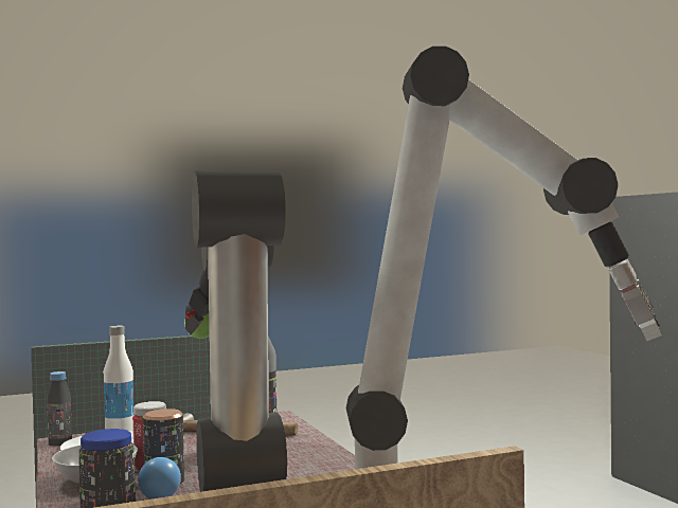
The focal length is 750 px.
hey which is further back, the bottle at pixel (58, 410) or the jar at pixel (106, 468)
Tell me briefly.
The bottle, by depth.

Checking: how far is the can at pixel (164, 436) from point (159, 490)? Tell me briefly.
My estimate is 10 cm.

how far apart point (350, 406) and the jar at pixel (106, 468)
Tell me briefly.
Roughly 38 cm.

